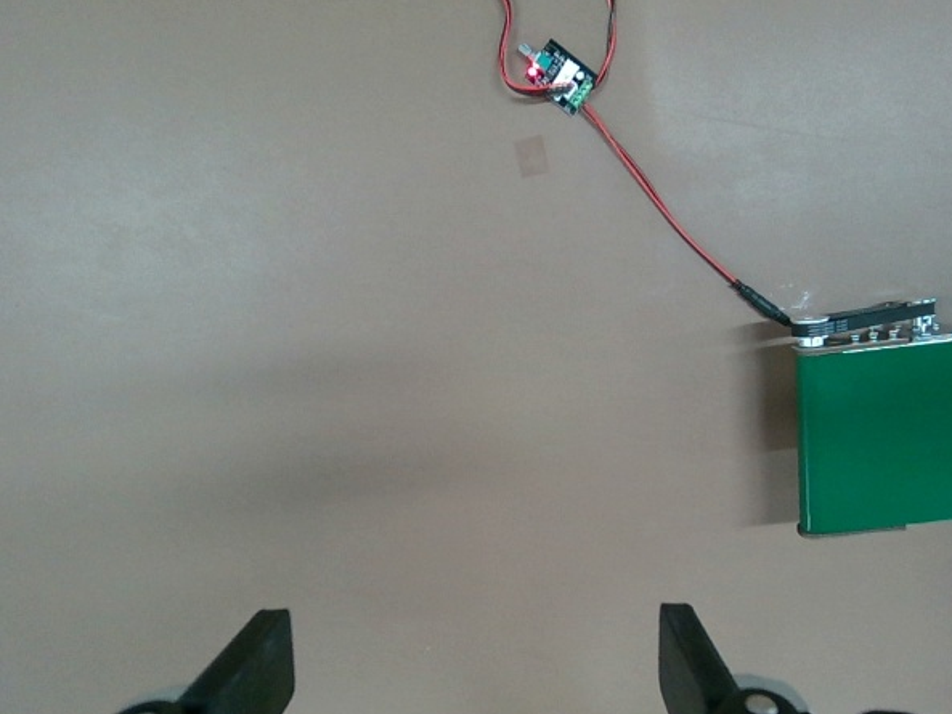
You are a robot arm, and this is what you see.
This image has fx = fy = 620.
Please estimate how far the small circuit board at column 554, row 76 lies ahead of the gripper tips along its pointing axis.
13.6 in
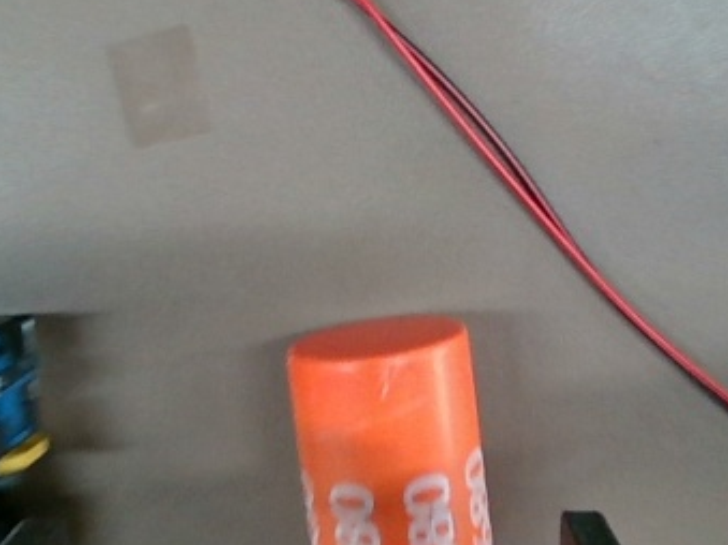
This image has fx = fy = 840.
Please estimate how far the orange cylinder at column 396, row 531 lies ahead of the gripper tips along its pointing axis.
1.0 in
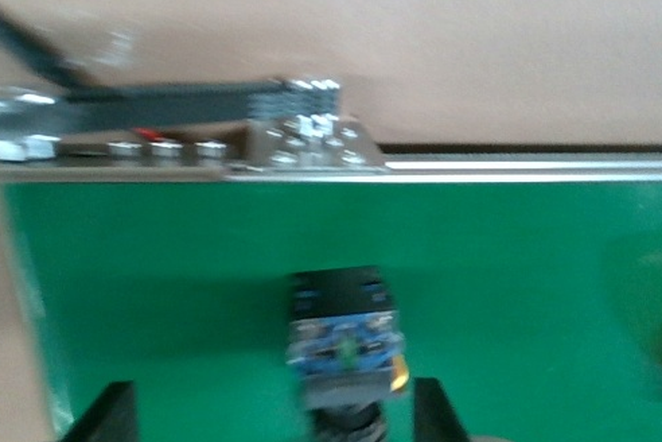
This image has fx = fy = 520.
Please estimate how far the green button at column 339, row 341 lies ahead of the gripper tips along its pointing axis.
0.6 in
